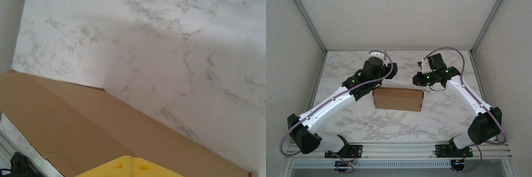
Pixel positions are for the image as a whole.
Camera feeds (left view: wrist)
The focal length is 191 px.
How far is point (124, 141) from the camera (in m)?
0.174
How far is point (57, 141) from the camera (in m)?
0.156
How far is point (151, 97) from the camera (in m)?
0.321
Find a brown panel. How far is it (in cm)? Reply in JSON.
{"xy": [96, 135], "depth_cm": 16.9}
